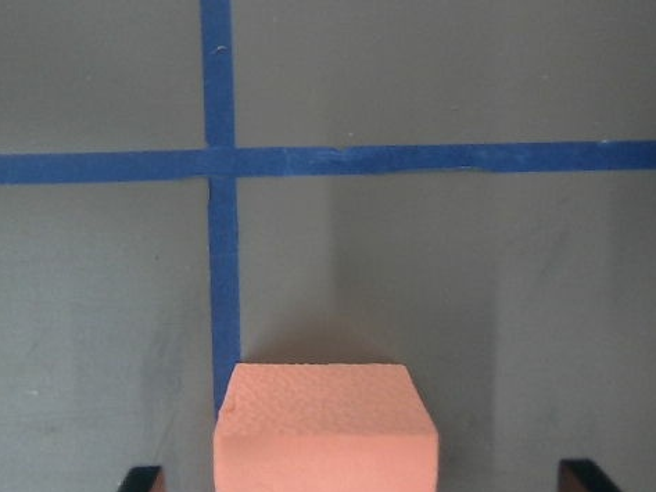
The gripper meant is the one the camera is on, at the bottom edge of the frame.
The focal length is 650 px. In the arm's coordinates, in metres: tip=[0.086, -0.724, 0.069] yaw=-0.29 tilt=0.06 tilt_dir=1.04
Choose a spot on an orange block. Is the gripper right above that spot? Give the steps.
Orange block: at (326, 448)
Where the gripper would land: (354, 462)
Gap right in the picture ≈ -0.007 m
Gap up in the picture ≈ 0.004 m
Picture right, in the arm's axes = (cos(yaw), sin(yaw)) = (cos(-0.29), sin(-0.29)) = (0.958, -0.286)
Picture up, in the arm's axes = (-sin(yaw), cos(yaw)) = (0.286, 0.958)
Move = gap right × picture right + gap up × picture up = -0.007 × (0.958, -0.286) + 0.004 × (0.286, 0.958) = (-0.006, 0.006) m
New position = tip + move = (0.086, -0.724) + (-0.006, 0.006) = (0.080, -0.718) m
Length of the move = √((-0.006)² + 0.006²) = 0.008 m
Lined up (within 0.02 m)? 0.008 < 0.02, so yes
